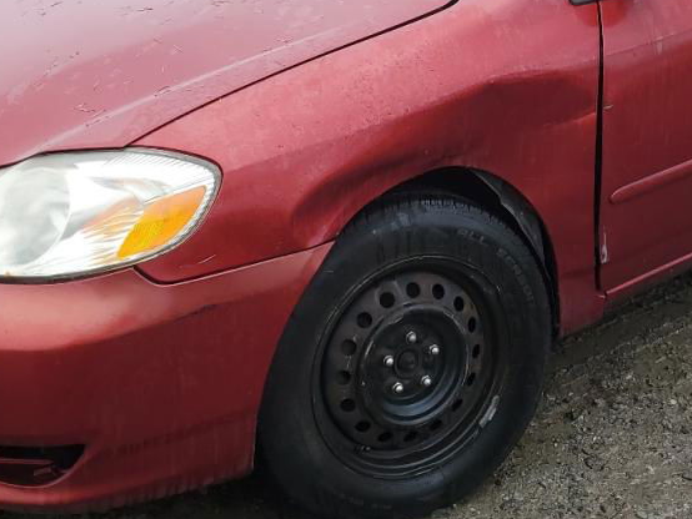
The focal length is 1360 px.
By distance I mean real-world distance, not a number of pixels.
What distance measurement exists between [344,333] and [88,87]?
660 mm

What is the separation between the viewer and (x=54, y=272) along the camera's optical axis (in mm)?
2310

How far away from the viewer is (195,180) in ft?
7.74

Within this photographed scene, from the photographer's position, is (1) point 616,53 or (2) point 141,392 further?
(1) point 616,53

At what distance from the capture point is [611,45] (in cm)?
286

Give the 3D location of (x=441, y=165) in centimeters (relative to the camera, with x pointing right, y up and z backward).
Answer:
(19, 18, -263)

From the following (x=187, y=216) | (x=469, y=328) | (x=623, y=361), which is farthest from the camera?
(x=623, y=361)

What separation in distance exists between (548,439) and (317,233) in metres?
0.99

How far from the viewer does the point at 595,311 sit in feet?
10.2

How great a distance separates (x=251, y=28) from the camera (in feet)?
8.69

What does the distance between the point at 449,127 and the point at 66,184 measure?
28.8 inches

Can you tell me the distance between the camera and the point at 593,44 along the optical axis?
9.29ft

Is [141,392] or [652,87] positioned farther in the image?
[652,87]

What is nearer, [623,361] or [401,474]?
[401,474]

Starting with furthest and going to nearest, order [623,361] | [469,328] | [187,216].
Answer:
1. [623,361]
2. [469,328]
3. [187,216]

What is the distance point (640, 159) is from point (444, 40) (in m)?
0.62

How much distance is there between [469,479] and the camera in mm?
2894

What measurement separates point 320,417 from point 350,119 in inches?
22.8

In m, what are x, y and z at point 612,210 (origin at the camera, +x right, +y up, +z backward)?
(0.59, 0.11, -2.99)

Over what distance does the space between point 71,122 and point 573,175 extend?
1.07 m

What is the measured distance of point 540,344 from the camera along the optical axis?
2.90 meters

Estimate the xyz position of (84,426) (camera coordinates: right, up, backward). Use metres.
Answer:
(-0.44, -0.28, -2.36)

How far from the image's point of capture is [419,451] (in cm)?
281
